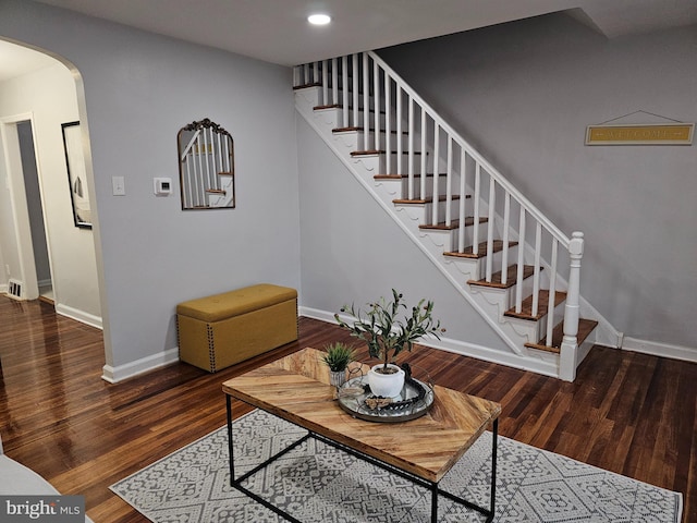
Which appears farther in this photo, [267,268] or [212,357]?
[267,268]

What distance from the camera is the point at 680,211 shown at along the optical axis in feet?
11.3

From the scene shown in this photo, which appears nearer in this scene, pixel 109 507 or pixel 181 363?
pixel 109 507

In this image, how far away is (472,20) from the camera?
9.87ft

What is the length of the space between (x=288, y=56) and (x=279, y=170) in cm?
97

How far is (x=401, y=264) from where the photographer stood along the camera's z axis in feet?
12.9

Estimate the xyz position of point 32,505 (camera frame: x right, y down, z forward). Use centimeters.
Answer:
(-95, 73, 142)

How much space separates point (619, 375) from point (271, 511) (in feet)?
8.34

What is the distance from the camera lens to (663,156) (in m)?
3.44

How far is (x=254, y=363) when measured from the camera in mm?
3537

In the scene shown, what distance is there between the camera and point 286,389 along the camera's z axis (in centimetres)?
200

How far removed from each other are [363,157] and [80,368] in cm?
271

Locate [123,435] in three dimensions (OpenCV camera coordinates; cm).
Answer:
(-121, 93, 254)

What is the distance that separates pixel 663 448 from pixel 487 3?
257 cm

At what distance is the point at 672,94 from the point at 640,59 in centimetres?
34

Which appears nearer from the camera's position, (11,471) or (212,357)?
(11,471)

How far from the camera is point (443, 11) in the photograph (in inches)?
112

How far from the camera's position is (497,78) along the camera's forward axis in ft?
13.4

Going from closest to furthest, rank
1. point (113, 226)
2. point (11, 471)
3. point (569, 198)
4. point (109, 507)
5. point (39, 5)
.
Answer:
point (11, 471) → point (109, 507) → point (39, 5) → point (113, 226) → point (569, 198)

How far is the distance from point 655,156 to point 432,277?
1838 millimetres

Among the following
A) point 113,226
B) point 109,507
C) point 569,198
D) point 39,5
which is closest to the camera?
point 109,507

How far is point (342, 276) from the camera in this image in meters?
4.34

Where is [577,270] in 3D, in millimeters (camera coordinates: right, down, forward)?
(1496, 60, 3090)
